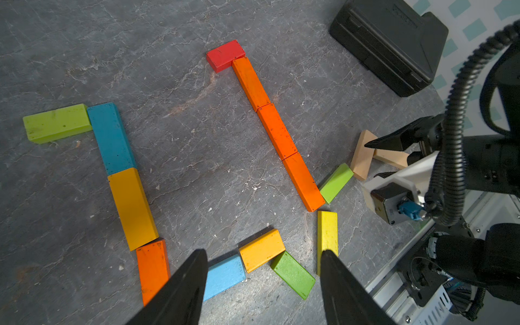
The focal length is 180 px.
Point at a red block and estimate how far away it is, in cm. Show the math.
Location: (221, 57)
Opposite edges: (209, 63), (242, 48)
Apparent size = sqrt((242 - 209)**2 + (63 - 48)**2) = 36 px
True size ~ 6.3 cm
Depth = focal length * true size / apparent size = 180 * 6.3 / 36 = 31.5 cm
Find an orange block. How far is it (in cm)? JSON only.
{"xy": [302, 179], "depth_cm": 29.0}
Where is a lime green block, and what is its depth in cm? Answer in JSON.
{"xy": [51, 125], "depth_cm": 21.9}
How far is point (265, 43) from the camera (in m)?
0.351
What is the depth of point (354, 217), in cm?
31.3
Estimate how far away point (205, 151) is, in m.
0.274
